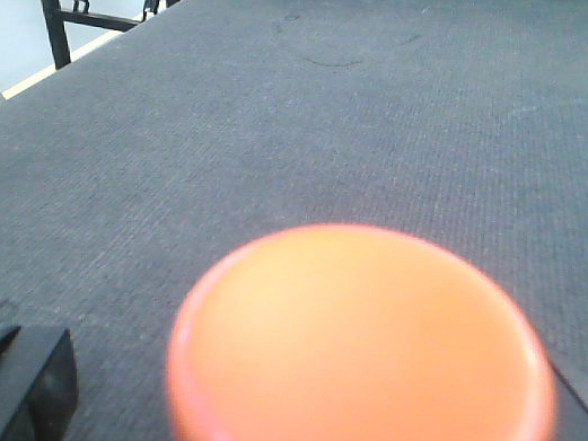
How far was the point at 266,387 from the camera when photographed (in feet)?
0.226

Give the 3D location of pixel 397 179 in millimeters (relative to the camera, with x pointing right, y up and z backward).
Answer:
(40, 16, -219)

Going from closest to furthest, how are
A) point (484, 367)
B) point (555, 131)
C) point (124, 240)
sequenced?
point (484, 367)
point (124, 240)
point (555, 131)

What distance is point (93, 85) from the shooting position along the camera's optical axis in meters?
0.275

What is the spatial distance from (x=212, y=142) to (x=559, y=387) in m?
0.177

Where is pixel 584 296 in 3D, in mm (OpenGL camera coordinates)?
(87, -23, -175)

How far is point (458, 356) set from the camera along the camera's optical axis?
2.88 inches

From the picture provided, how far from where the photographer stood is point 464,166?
22.9 centimetres

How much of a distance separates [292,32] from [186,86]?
0.099 meters

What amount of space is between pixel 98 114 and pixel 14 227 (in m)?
0.083

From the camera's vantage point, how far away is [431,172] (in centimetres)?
22.4

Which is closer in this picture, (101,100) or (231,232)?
(231,232)

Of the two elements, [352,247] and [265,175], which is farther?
[265,175]

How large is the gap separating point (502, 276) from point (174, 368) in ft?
0.435

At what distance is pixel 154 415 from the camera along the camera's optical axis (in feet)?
0.431

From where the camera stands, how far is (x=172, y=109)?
256mm

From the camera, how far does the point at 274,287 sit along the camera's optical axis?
0.083 m

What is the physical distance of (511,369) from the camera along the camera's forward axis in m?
0.071

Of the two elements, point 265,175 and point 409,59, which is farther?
point 409,59

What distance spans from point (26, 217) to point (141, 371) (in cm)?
8.3

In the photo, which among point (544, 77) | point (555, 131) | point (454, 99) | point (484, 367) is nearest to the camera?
point (484, 367)

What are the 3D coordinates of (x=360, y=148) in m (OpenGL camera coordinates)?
(0.028, 0.030, -0.236)

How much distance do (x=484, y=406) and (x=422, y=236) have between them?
12.7 centimetres
